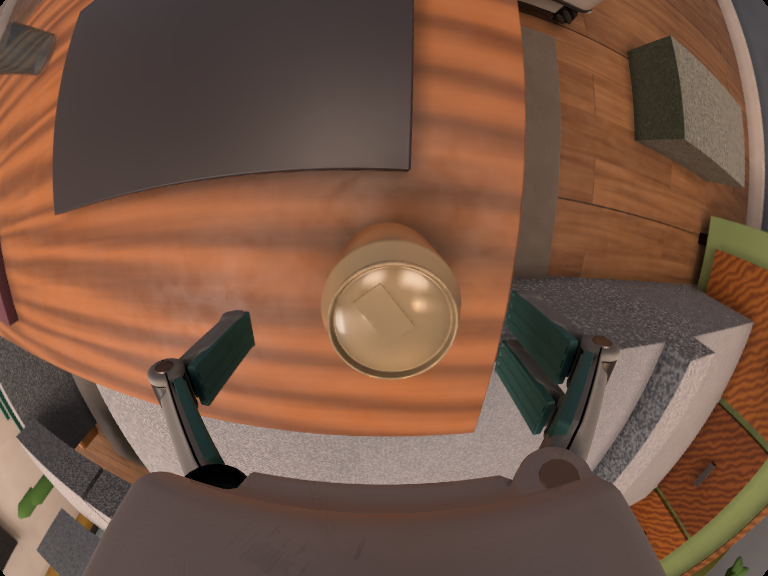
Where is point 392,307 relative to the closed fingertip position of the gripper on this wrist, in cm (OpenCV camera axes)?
(0.6, -1.3, -1.4)

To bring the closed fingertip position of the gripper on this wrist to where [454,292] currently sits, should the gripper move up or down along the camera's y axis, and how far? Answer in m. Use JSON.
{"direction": "up", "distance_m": 0.018}

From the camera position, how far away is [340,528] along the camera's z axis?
27mm

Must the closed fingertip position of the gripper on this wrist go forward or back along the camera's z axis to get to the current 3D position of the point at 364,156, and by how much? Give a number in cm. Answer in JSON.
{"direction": "forward", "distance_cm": 3.2}

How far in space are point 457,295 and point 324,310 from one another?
0.193 ft

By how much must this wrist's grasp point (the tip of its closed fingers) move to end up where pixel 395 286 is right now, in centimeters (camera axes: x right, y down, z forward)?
(0.7, -2.1, -1.5)

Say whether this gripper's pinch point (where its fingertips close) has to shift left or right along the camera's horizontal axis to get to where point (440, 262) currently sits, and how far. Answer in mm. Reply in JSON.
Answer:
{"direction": "right", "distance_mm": 27}

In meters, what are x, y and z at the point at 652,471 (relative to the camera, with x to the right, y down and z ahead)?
(0.950, 0.649, 0.538)

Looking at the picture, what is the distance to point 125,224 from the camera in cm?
18.1

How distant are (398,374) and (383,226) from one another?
0.270 ft

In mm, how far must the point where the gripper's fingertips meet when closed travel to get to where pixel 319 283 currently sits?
90

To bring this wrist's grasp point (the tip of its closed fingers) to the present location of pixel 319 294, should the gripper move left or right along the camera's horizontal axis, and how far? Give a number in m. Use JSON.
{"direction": "left", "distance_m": 0.045}

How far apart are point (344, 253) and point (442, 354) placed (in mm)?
64

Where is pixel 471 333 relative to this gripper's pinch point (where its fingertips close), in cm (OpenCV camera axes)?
(7.3, 1.6, 9.2)

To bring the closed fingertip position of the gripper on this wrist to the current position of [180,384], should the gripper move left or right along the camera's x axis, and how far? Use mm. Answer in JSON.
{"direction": "left", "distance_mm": 61}

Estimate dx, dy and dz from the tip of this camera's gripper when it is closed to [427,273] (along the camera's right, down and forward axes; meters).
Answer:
(0.019, -0.026, -0.020)

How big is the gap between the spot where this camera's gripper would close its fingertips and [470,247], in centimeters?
10.6

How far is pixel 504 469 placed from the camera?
40.6 centimetres

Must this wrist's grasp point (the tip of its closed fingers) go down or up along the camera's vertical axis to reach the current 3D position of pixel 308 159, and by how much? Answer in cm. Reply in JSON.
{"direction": "up", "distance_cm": 10.0}

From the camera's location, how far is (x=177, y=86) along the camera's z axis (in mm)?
134
